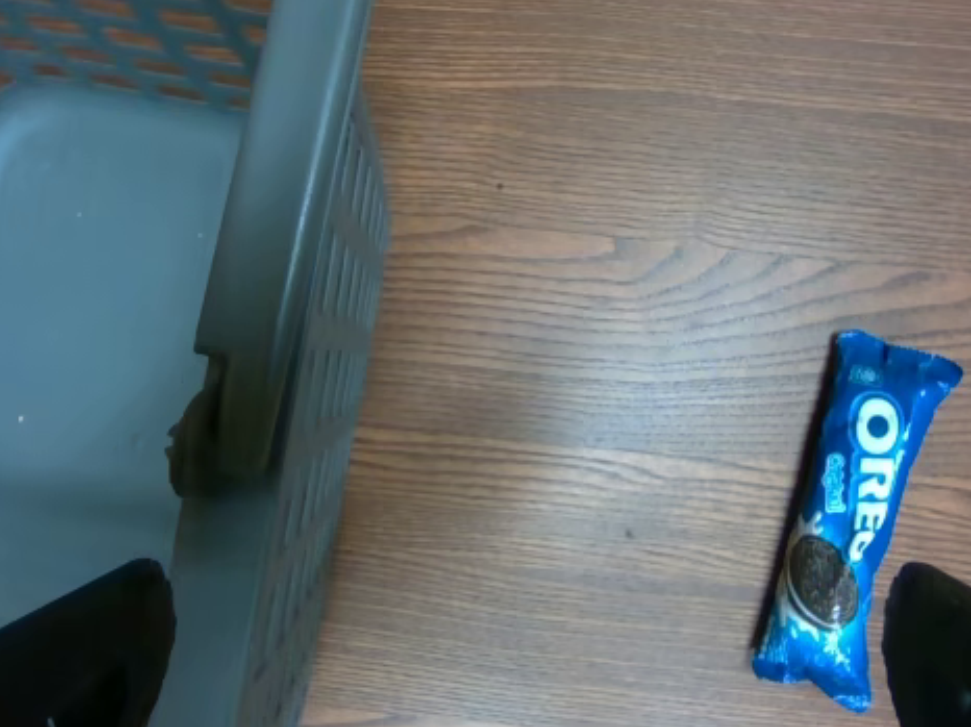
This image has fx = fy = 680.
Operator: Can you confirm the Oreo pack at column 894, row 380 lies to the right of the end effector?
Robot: Yep
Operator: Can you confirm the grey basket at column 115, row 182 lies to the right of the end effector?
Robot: Nope
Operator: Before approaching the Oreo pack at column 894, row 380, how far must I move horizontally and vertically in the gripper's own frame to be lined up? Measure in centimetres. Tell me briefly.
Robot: You'd move 20.2 cm to the right and 9.7 cm down.
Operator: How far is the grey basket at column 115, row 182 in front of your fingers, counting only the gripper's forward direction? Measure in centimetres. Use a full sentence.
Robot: Looking down the gripper's axis, the fingertips are behind the grey basket at column 115, row 182 by 31.7 cm.
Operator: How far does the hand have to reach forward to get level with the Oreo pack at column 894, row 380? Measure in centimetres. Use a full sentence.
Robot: Counting only the direction the gripper points, the Oreo pack at column 894, row 380 is ahead of the jaw tips by 25.0 cm.
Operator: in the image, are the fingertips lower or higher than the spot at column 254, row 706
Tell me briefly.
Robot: The fingertips are higher in the image.
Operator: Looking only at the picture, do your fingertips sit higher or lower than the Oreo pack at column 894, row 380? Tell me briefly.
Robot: The fingertips are lower in the picture.
